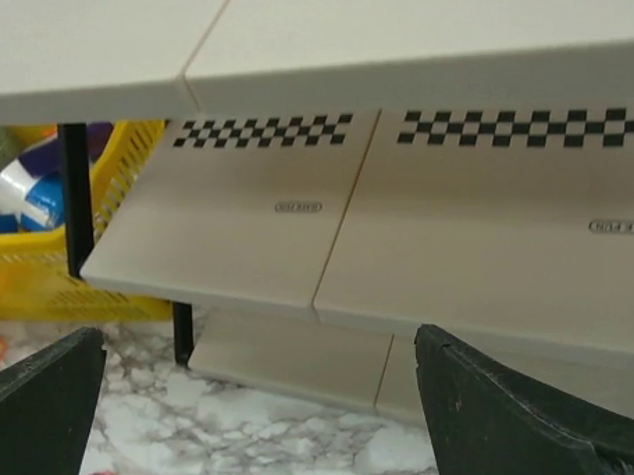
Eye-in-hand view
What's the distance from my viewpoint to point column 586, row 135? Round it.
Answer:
41 cm
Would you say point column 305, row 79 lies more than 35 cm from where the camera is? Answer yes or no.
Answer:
no
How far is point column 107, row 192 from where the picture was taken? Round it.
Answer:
55 cm
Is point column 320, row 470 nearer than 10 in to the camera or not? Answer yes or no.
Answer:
no
